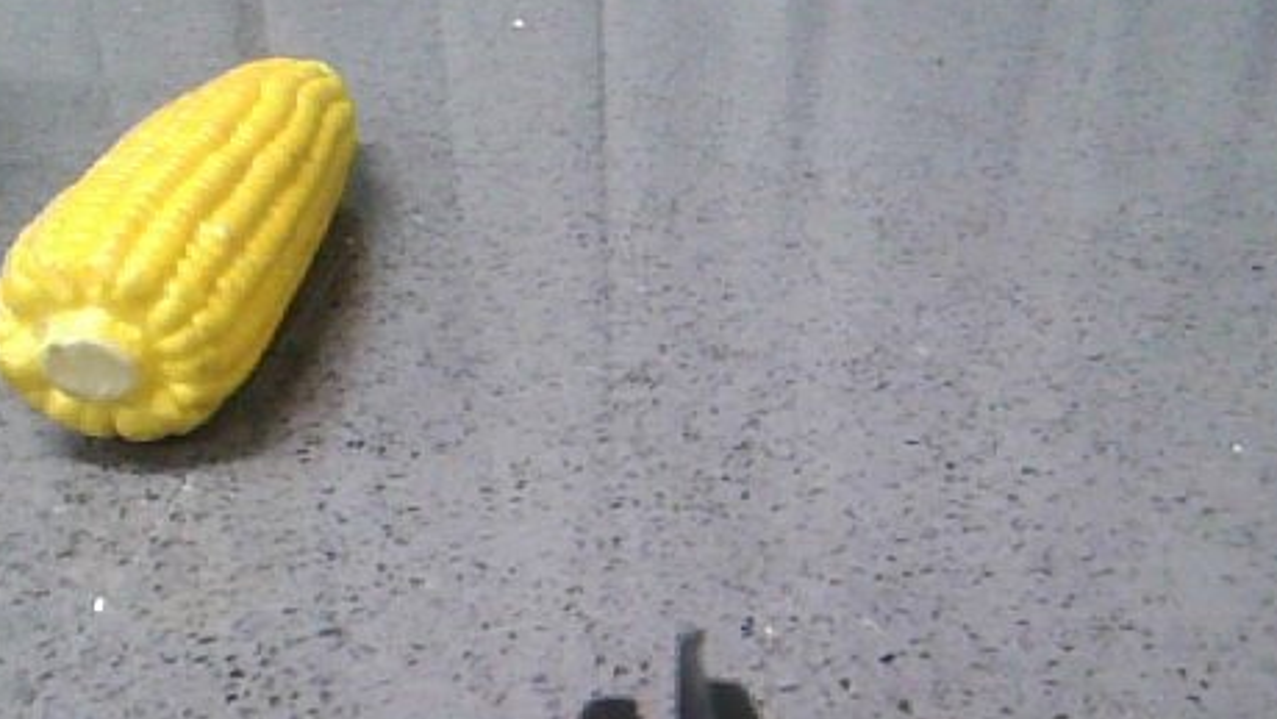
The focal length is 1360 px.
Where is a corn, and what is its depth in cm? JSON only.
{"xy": [142, 295], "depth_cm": 25.7}
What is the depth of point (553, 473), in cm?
27.5
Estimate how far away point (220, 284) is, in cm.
26.8
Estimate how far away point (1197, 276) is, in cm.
35.3
